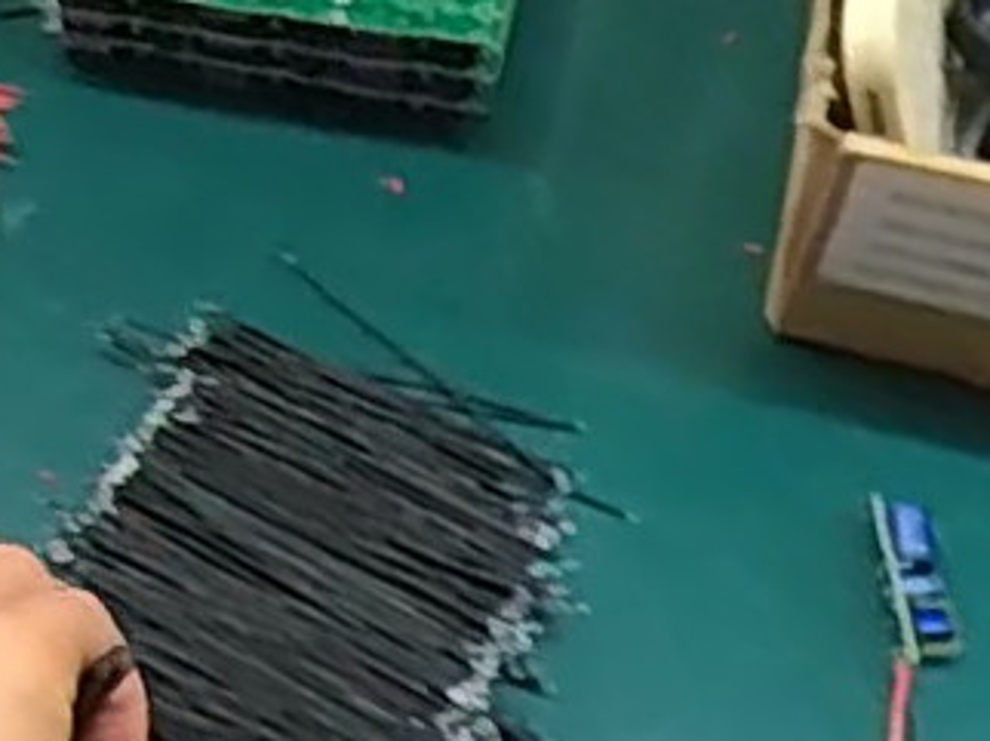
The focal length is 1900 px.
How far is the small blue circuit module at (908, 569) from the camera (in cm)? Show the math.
Opposite edges: (881, 494), (923, 665)
Physical size ≈ 4.1 cm
Size in the image = √((923 - 881)² + (665 - 494)²) = 176 px
Distance = focal length × physical size / size in the image = 1900 × 4.1 / 176 = 44.3 cm
